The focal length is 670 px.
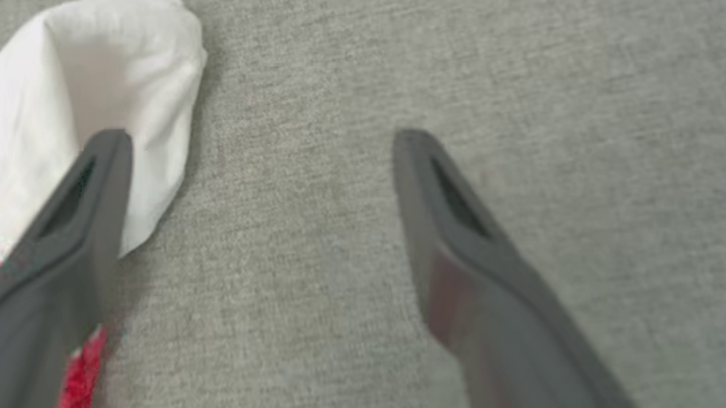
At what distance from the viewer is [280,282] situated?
17.1 centimetres

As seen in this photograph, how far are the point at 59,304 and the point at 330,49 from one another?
124 millimetres

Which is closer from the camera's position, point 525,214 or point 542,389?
point 542,389

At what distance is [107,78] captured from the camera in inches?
6.18

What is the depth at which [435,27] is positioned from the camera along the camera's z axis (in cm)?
18.2

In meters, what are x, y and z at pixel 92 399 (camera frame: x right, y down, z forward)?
(-0.070, 0.051, 0.170)

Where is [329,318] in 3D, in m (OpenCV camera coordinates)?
(-0.009, 0.028, 0.169)

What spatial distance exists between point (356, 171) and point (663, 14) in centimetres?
8.9

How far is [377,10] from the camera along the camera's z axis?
0.607 ft

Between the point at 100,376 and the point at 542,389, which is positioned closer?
the point at 542,389

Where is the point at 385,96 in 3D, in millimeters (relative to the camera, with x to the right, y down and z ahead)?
(6, -29, 179)

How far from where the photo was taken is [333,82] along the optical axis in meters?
0.181

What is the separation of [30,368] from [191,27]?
0.122 m

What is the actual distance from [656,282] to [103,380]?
137 millimetres

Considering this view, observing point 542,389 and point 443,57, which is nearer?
point 542,389

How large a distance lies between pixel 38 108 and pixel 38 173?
1.5cm

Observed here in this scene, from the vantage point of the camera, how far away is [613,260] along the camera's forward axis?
16.6cm

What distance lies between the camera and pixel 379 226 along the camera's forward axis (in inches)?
6.77

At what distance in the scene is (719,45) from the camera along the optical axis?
17.4 centimetres

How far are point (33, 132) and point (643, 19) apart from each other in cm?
15.5

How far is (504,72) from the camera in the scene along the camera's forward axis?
0.178m
